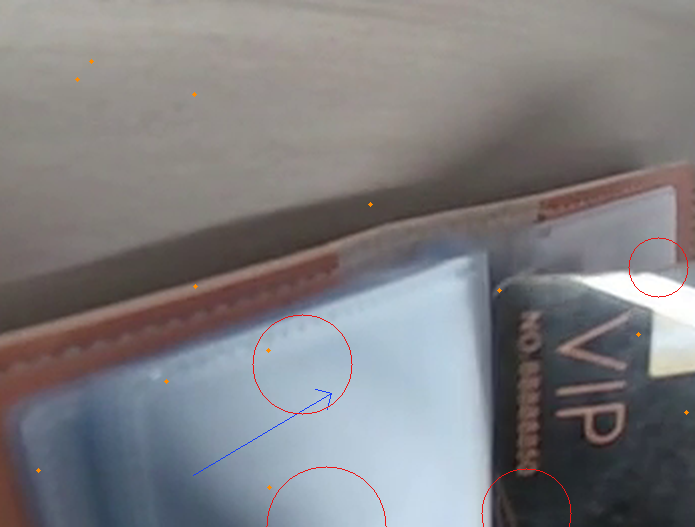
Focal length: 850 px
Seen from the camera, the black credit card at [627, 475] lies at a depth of 11.6 centimeters.
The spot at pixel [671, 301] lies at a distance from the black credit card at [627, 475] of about 2.7 centimeters.
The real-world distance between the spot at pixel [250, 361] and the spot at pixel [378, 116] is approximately 4.3 centimeters.
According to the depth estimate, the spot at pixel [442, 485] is 11.2 centimeters from the camera.
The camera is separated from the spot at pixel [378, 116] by 11.6 centimeters.
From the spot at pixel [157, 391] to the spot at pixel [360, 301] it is 2.8 centimeters.
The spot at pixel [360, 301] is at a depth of 9.9 centimeters.
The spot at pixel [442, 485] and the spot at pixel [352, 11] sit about 6.5 centimeters from each other.
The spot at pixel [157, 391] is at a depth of 8.3 centimeters.
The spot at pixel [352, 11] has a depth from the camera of 11.0 centimeters.
